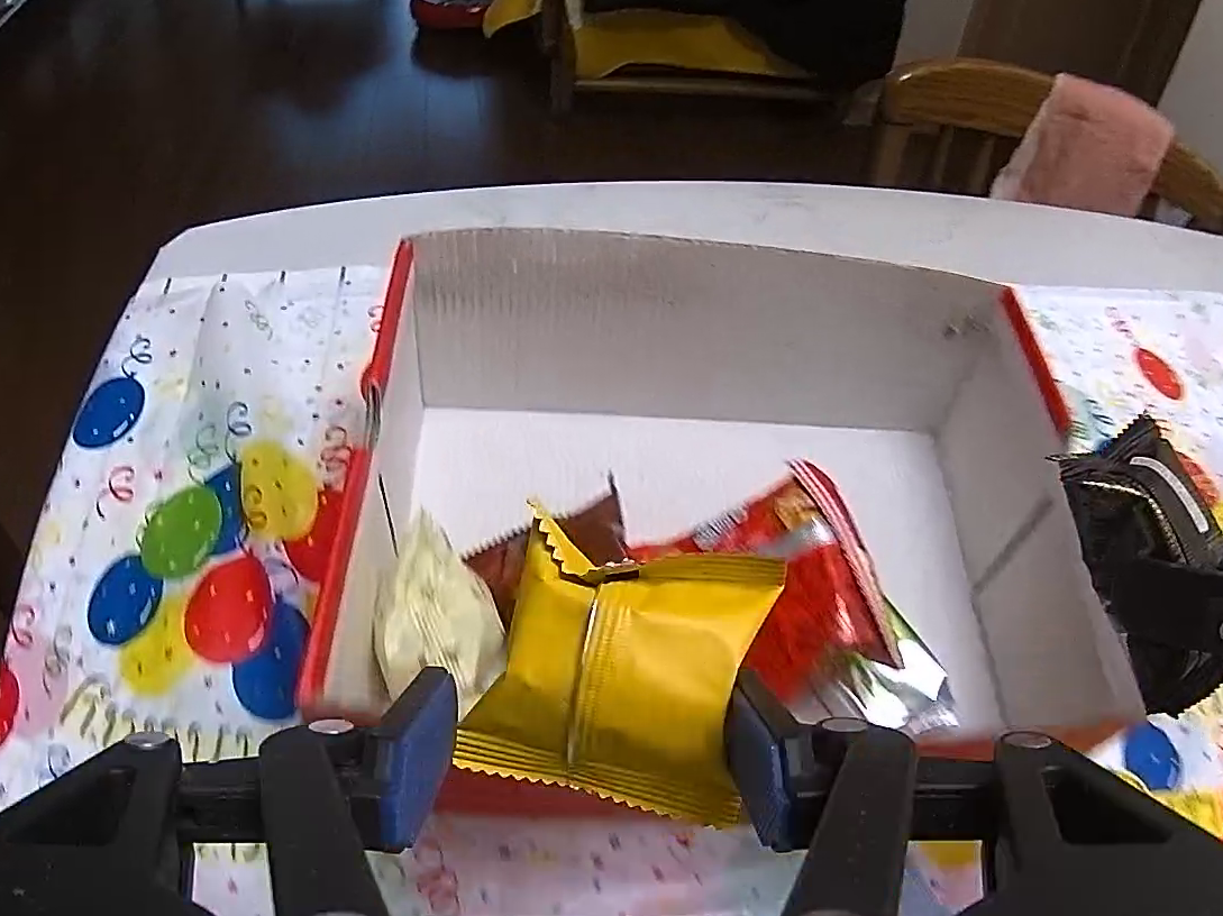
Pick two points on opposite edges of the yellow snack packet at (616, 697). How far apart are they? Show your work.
Actual span ≈ 4.4 cm
Edges: (595, 791), (647, 563)
Span in the image = √((647 - 595)² + (791 - 563)²) = 234 px
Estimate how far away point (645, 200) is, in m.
0.547
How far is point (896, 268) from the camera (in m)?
0.353
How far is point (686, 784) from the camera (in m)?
0.143
